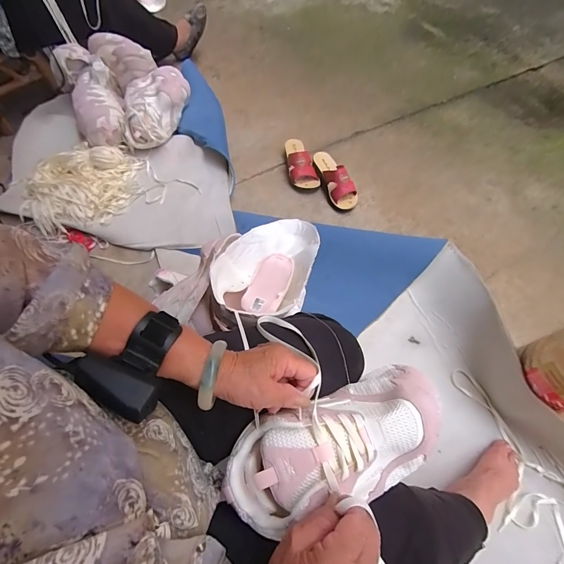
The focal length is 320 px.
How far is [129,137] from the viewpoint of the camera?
107.9 centimetres

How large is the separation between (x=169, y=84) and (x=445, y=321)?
1.075 m

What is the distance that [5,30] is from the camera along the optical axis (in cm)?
95.2

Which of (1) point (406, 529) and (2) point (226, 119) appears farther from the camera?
(2) point (226, 119)

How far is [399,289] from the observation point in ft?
2.750

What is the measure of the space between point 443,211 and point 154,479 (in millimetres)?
1018

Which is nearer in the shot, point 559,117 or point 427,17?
point 559,117

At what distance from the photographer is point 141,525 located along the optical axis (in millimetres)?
182

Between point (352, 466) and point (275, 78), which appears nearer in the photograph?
point (352, 466)

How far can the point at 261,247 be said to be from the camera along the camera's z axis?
58.0 centimetres

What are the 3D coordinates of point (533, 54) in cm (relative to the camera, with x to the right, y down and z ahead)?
(102.6, -92.6, 137.1)

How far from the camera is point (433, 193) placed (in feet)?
3.367

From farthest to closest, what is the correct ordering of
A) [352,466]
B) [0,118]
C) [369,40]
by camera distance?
[369,40] > [0,118] > [352,466]

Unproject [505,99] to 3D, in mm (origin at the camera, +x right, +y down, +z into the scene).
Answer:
(816, -664, 1214)

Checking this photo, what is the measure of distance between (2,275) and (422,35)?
1860 millimetres

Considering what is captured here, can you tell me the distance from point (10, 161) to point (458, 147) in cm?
158.8

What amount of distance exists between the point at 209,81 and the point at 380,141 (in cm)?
76.4

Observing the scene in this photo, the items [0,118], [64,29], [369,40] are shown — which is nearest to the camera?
[64,29]

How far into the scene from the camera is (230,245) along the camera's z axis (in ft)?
1.807

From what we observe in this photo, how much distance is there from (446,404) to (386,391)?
18.12 inches

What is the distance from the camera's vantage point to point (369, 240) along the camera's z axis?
86.7 centimetres

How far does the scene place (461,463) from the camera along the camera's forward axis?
658 millimetres

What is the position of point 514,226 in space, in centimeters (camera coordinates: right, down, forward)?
(68.2, -16.2, 96.3)
